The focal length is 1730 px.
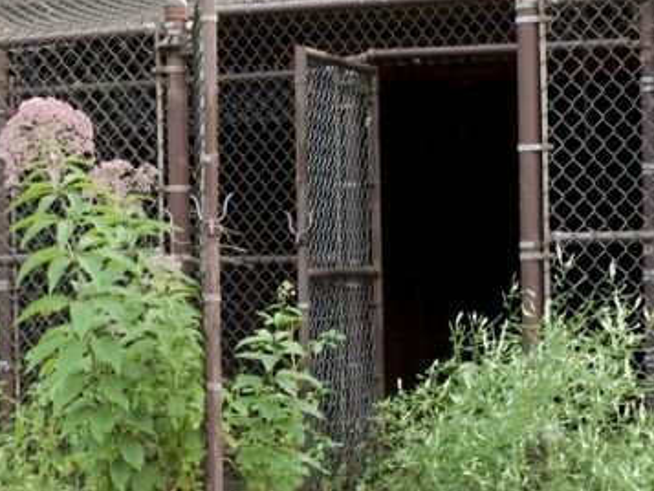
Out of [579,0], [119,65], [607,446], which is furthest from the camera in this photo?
[119,65]

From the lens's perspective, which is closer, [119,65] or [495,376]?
[495,376]

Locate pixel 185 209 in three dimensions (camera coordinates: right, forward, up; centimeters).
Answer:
(-63, 775, 16)

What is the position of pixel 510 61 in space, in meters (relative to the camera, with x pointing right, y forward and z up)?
(1.17, 11.09, 1.17)

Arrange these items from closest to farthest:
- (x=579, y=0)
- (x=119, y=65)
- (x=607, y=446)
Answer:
(x=607, y=446) → (x=579, y=0) → (x=119, y=65)

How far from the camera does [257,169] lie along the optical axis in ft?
40.3

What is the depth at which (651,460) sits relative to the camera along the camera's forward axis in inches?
245

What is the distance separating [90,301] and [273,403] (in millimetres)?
1132

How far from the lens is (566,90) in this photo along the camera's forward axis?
39.1 feet

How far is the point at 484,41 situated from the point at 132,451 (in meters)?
5.31

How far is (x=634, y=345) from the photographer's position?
772 cm

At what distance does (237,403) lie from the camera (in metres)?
7.39

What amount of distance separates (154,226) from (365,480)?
202cm

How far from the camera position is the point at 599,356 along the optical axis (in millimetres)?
6951

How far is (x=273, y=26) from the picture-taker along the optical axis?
11.2 meters

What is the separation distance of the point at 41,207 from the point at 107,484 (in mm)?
1210

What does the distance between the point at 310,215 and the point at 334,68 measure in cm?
87

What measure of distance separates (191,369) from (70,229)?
30.1 inches

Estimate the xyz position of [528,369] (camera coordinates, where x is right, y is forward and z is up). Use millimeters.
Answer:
(830, 7141, -510)

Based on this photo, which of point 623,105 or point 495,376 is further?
point 623,105

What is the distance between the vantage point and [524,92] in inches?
298

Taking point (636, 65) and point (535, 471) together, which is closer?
point (535, 471)

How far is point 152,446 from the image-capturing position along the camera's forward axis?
7.10 m
